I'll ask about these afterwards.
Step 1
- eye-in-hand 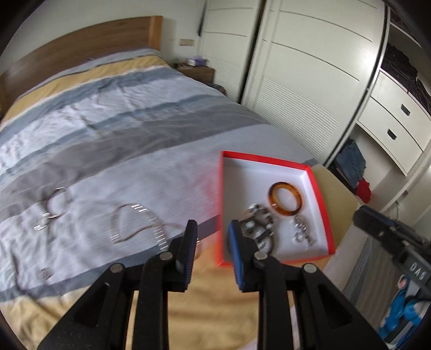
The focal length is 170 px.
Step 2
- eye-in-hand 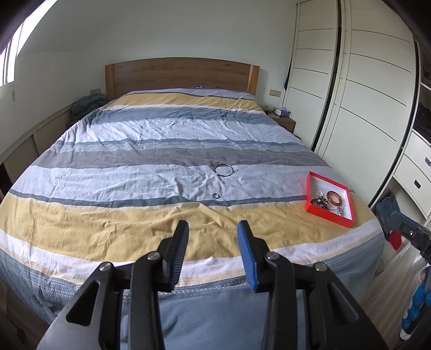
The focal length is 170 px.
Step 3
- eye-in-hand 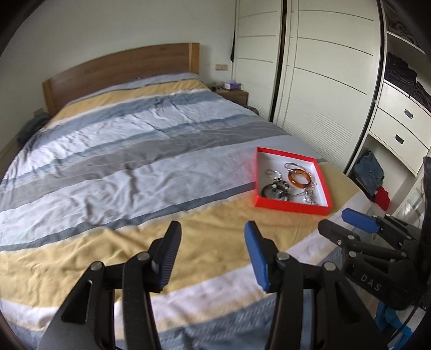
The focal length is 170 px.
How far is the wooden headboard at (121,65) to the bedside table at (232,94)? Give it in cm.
127.2
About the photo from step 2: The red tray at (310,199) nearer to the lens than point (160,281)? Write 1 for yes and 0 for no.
0
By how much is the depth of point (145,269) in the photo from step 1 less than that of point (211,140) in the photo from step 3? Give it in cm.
51.6
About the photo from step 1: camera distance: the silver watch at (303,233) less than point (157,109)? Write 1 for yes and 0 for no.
1
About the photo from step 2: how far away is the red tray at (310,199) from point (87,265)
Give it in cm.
65.2
